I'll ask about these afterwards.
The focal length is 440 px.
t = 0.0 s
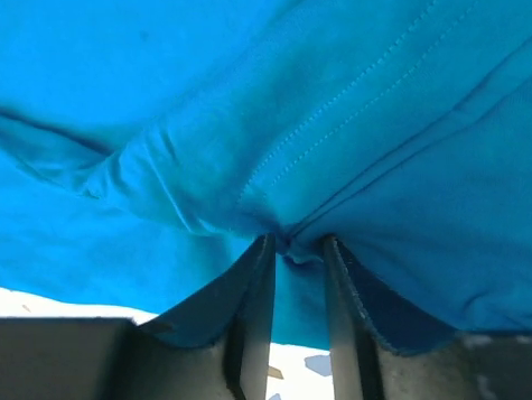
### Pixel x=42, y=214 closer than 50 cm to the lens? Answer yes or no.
Yes.

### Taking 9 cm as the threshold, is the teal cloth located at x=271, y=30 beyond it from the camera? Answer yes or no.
Yes.

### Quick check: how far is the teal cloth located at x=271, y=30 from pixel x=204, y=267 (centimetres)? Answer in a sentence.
I get 10.0 cm.

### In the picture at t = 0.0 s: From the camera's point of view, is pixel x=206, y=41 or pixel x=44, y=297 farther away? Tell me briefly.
pixel x=44, y=297

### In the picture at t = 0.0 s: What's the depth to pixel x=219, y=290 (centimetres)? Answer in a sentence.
It's roughly 9.8 cm from the lens.

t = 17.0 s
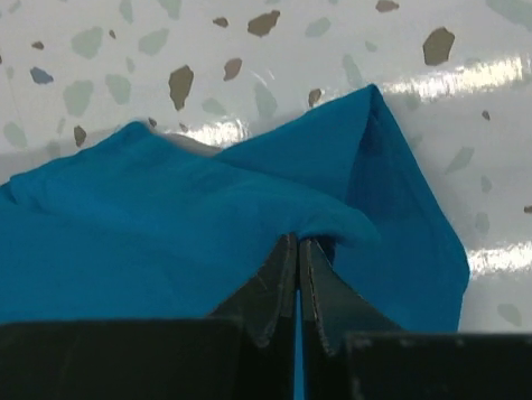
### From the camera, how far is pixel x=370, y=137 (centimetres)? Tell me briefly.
Approximately 22.1 cm.

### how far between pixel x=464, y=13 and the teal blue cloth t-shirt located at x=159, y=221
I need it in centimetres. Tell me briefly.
approx 19.2 cm

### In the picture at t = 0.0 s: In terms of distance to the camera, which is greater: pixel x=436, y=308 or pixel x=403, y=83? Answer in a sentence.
My answer is pixel x=436, y=308.

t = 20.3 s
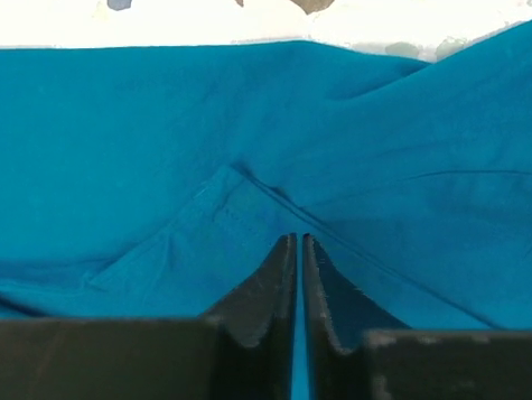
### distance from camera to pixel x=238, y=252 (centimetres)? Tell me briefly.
17.9 cm.

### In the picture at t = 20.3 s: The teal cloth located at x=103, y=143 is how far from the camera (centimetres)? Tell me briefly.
About 18.7 cm.

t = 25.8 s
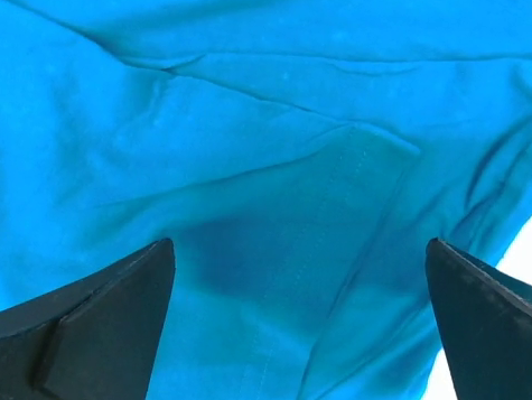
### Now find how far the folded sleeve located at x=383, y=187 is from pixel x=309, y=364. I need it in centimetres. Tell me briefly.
Close to 7.9 cm.

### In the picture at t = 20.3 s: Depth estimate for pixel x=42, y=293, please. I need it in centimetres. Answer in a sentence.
It's about 20.9 cm away.

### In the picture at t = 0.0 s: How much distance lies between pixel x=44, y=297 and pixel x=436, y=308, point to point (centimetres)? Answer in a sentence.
It comes to 21.2 cm.

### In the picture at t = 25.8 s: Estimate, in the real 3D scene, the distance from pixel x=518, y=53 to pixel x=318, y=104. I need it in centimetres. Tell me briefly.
Roughly 7.3 cm.

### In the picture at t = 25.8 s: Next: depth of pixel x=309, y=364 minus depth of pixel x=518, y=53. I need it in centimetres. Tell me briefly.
Around 3.3 cm, I think.

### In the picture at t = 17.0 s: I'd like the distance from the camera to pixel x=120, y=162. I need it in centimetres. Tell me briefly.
Close to 26.2 cm.

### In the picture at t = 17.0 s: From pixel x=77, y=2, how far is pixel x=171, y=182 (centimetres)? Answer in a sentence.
My estimate is 11.9 cm.

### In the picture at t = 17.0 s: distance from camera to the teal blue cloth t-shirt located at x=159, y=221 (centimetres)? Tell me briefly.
Estimated at 24.9 cm.

